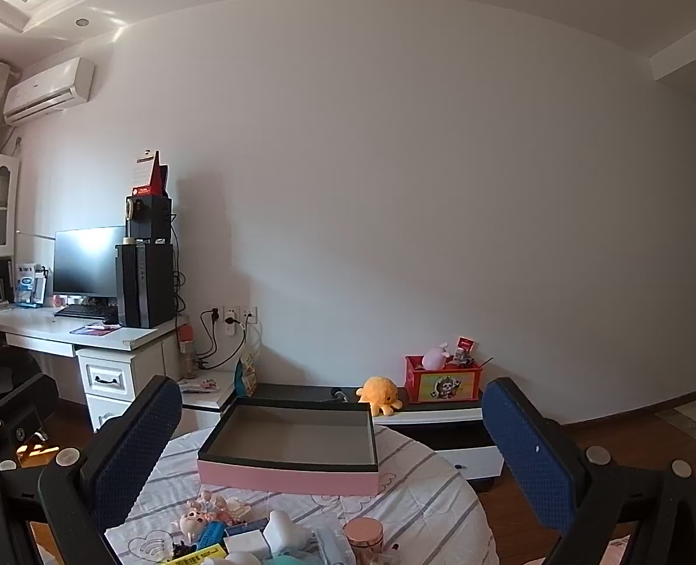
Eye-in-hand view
Given pixel 85,162 and pixel 191,509, return the one farther from the camera.
pixel 85,162

What's the range from the camera to pixel 155,423, in feet?
approximately 0.3 feet

Tell me how far it is between pixel 266,330 and pixel 155,423. (in feet)
approximately 5.5 feet

